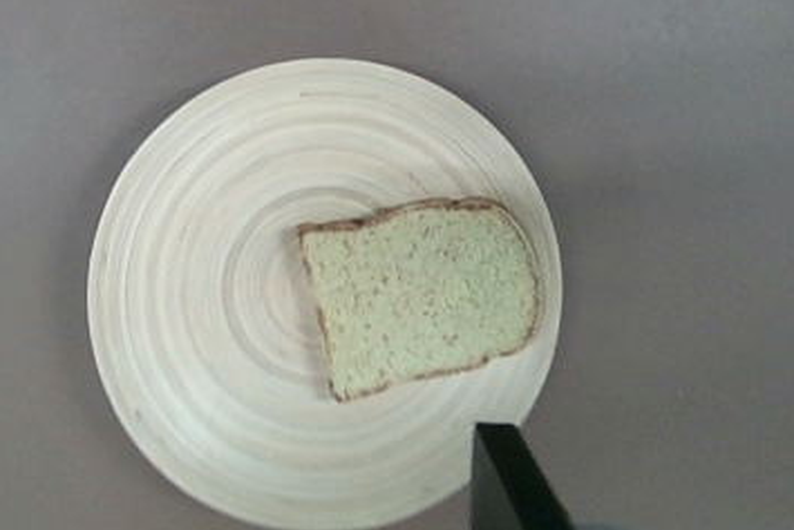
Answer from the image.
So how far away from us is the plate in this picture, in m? The camera is 0.568 m from the plate.
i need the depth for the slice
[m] Estimated at 0.553 m.
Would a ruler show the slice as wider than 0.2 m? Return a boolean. false
